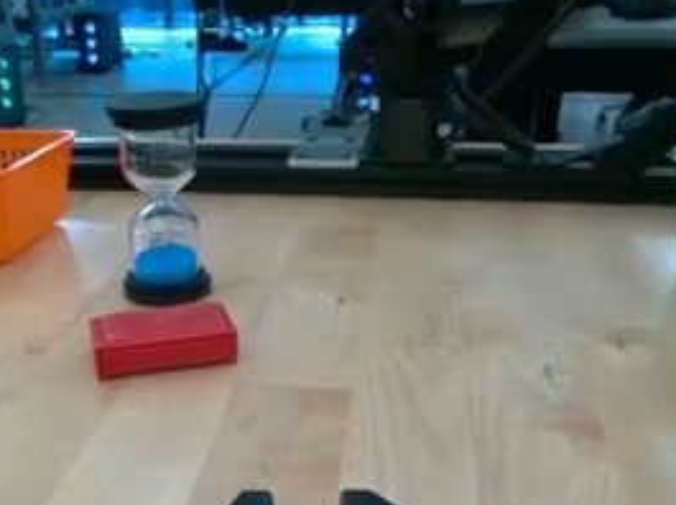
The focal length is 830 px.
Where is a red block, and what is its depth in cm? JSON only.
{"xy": [161, 337], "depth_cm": 35.0}
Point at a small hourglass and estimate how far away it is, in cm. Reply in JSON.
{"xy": [156, 118], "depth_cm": 37.9}
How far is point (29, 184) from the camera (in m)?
0.48
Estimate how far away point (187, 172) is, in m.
0.40
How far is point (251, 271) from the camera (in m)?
0.46
